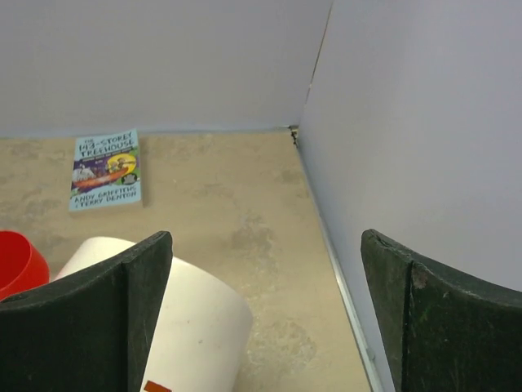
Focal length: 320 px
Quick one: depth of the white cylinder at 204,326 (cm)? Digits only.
29.1
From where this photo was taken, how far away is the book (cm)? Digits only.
65.0
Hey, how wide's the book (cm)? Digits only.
13.1
